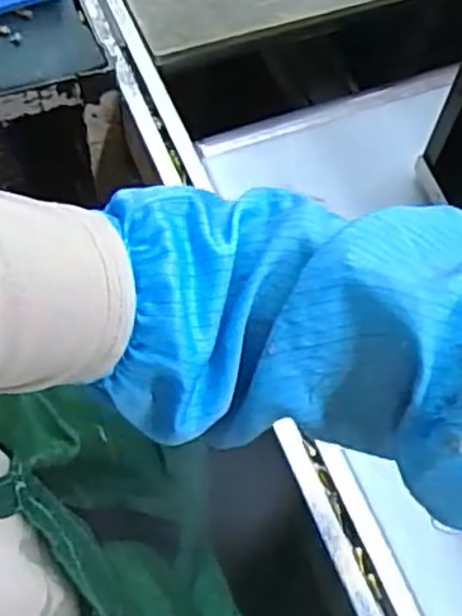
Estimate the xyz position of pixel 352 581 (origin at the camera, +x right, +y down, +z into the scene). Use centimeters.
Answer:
(8.1, 18.1, 51.2)

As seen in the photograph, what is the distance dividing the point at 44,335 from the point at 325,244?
0.11 metres

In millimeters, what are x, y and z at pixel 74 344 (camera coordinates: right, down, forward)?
(-59, 13, 280)

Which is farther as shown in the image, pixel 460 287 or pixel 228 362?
pixel 228 362

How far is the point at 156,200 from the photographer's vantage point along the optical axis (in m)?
0.31

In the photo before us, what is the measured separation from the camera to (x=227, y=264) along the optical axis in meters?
0.30

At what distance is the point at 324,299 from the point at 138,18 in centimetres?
53.7

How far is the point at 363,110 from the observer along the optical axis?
69.7cm

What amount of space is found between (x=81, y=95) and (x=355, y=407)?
1.556 ft

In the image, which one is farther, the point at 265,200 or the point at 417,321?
the point at 265,200

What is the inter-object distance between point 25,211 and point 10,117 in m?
0.41

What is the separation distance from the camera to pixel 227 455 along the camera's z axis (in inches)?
26.09

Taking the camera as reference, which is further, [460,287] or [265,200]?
[265,200]

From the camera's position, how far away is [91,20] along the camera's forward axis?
0.71 m

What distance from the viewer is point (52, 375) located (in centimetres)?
29.1

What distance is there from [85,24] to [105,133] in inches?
4.12

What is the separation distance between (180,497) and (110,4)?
47.6 cm

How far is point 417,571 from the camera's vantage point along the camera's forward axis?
20.77 inches

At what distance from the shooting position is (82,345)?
28.2cm

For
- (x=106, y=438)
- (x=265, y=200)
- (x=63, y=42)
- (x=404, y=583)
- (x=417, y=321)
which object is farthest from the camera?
(x=63, y=42)

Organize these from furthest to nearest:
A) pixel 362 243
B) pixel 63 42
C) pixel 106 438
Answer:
pixel 63 42, pixel 106 438, pixel 362 243

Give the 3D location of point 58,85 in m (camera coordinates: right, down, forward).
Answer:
(-0.155, -0.201, 0.649)

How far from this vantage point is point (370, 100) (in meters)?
0.71
